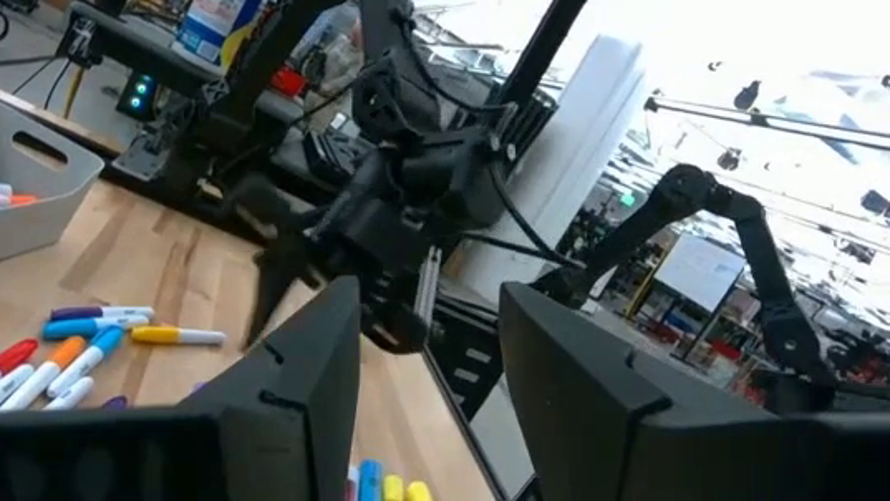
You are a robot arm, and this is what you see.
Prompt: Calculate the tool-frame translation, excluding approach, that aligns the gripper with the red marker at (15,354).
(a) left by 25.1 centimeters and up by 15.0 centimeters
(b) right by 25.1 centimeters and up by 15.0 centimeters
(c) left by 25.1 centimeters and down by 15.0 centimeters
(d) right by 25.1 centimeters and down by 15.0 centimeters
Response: (c) left by 25.1 centimeters and down by 15.0 centimeters

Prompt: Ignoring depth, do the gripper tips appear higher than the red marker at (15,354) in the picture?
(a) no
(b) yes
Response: (b) yes

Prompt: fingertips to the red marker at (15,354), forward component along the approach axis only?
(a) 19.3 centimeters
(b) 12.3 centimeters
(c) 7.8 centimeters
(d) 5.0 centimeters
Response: (a) 19.3 centimeters

